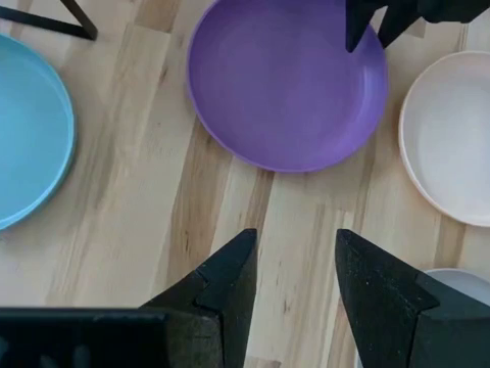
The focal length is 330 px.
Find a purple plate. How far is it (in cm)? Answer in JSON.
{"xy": [290, 93], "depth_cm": 33.7}
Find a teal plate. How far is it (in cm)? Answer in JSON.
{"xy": [8, 129], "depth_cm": 30.0}
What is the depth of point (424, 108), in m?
0.35
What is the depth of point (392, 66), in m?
0.36
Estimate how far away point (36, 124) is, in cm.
30.3
